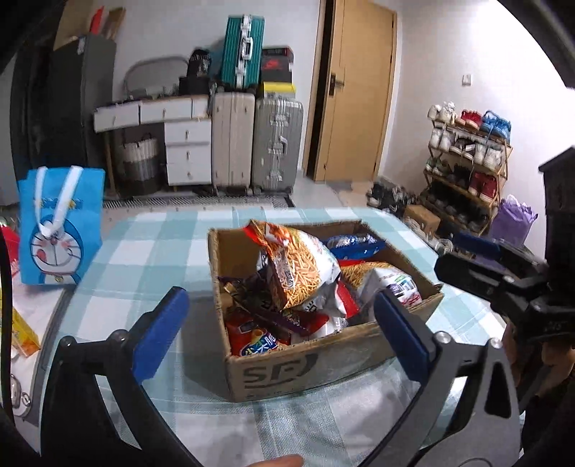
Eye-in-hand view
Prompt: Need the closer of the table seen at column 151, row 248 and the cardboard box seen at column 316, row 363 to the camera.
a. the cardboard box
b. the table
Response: a

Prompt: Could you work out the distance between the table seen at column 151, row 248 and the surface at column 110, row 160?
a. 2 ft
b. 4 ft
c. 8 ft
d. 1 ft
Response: c

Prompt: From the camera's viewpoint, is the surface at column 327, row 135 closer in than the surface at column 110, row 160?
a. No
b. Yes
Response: a

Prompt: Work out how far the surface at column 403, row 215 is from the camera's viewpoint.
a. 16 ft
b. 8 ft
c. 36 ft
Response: b

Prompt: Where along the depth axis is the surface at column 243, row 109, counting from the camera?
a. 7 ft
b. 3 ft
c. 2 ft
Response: a

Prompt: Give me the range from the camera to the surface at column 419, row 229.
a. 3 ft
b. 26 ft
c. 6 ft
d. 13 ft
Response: c

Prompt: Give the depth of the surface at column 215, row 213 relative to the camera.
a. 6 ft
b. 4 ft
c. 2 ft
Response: c

